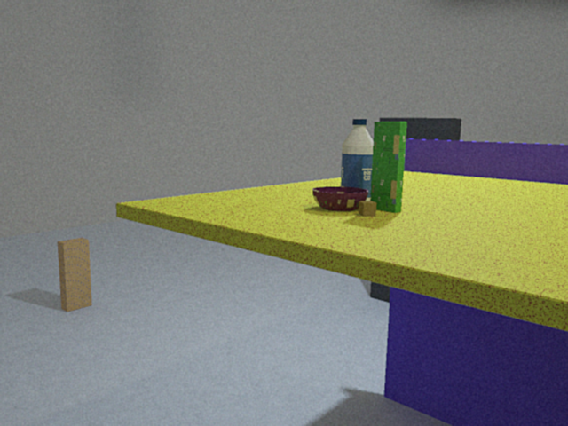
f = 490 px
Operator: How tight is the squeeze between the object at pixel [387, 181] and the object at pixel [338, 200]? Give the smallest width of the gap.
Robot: Roughly 0.6 cm
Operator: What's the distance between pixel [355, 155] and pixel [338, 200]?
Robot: Roughly 13.8 cm
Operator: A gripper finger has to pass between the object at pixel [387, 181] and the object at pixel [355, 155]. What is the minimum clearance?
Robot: Roughly 4.0 cm
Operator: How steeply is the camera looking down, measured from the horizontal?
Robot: Roughly 10°
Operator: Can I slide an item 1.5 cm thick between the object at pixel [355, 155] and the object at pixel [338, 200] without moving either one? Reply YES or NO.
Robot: NO
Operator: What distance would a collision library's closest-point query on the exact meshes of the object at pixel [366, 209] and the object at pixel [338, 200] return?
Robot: Roughly 1.1 cm
